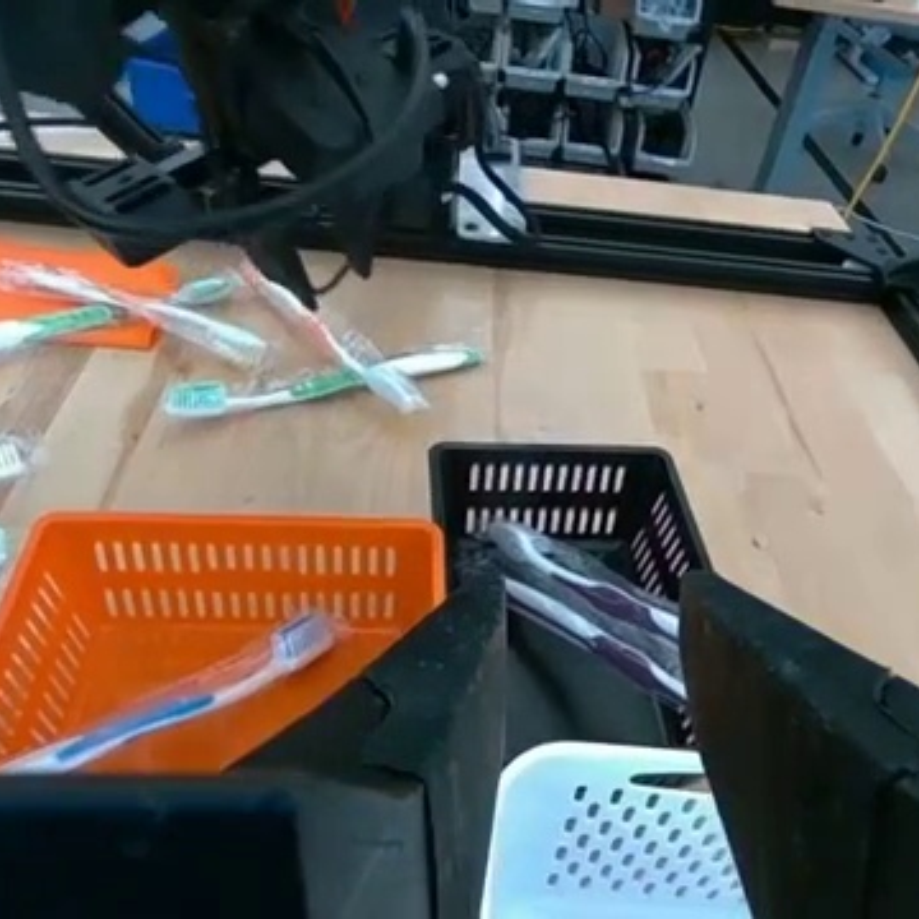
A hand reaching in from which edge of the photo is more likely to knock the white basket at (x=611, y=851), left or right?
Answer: right
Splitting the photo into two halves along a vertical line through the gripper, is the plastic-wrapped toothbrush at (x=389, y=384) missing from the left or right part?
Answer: right
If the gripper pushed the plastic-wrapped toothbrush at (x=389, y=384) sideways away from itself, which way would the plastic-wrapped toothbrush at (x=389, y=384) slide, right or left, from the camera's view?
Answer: left
